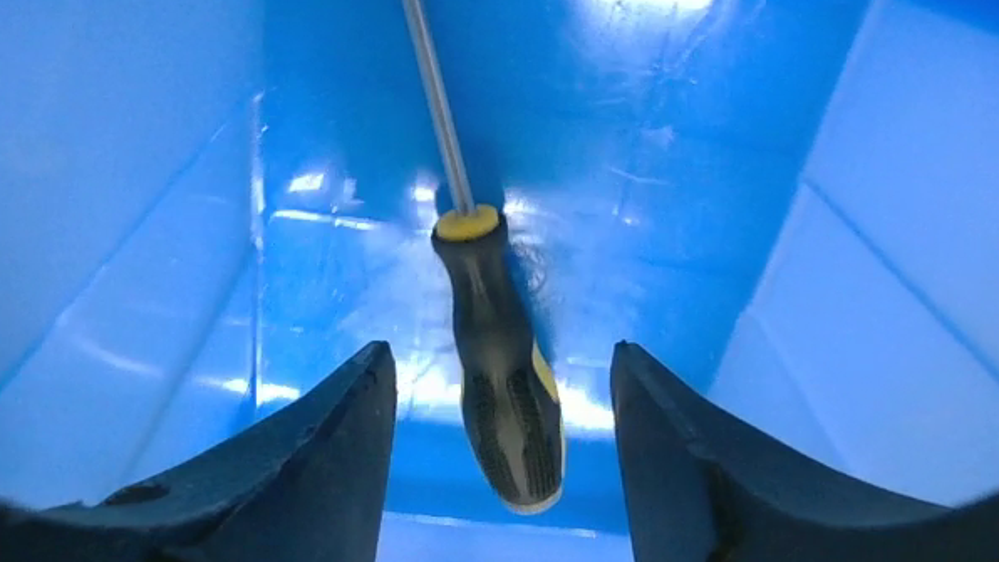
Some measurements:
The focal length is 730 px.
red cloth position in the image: no red cloth in this image
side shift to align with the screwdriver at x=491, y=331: 0.4 cm left
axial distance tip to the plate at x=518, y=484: can't see any plate
